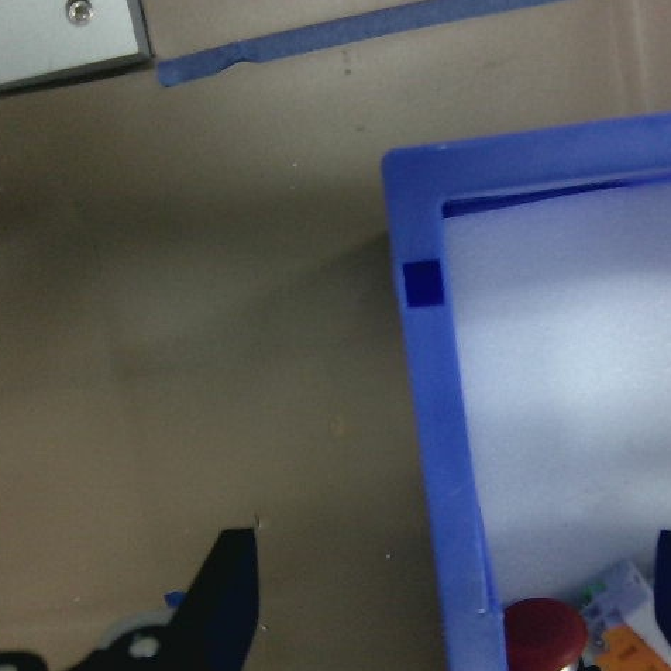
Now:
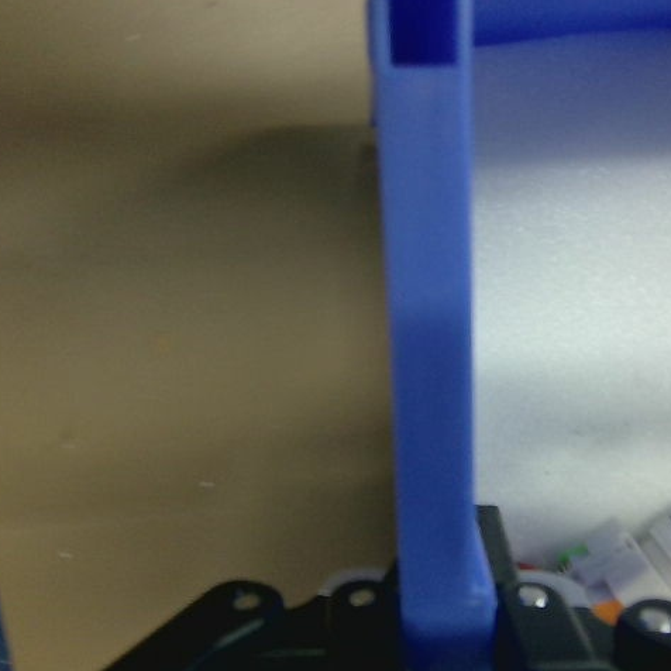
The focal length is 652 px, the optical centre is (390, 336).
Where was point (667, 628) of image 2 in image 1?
on the gripper
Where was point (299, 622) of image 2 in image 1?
on the gripper
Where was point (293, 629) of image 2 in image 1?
on the gripper
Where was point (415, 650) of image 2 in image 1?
moved
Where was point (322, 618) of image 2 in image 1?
on the gripper
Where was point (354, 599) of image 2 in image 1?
on the gripper
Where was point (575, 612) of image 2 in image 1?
on the gripper
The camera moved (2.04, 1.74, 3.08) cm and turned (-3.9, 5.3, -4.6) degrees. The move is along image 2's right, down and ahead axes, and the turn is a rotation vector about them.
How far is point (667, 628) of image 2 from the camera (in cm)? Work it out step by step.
Same point in image 1: it moves with the camera, so can't triangulate
Depth ~ 10.3 cm
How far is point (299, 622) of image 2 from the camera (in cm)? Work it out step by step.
Same point in image 1: it moves with the camera, so can't triangulate
Depth ~ 10.5 cm
